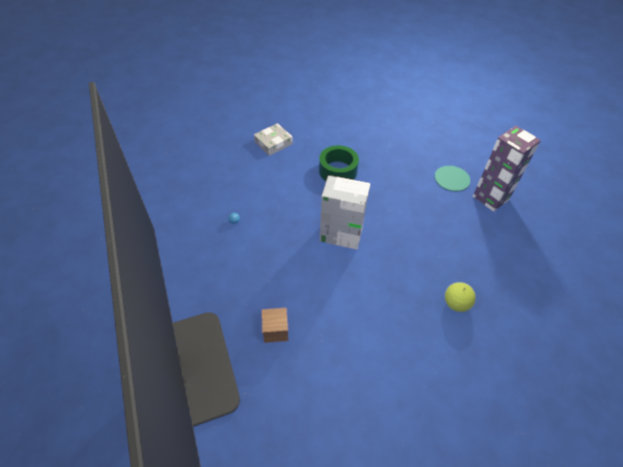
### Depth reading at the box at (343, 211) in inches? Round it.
39 inches

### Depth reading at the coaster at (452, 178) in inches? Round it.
48 inches

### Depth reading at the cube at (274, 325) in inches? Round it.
35 inches

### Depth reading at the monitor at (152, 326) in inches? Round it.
24 inches

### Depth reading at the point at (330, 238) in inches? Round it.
42 inches

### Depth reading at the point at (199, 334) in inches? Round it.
36 inches

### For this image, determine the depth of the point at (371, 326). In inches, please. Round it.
38 inches

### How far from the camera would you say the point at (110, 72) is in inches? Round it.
60 inches

